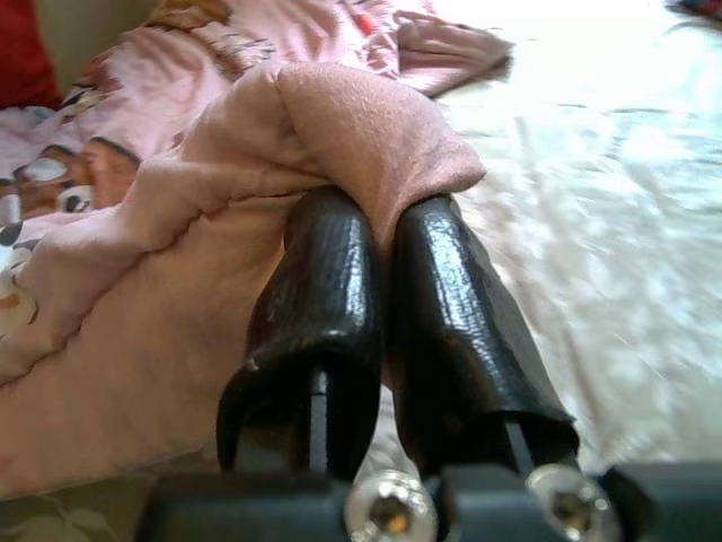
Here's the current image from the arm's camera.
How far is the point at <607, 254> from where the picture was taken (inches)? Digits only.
18.8
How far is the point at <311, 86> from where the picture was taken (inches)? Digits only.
3.3
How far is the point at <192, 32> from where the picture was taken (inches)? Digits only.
29.1
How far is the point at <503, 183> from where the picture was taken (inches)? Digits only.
21.4
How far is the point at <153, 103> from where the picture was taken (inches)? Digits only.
24.1
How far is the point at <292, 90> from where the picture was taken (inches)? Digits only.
3.3
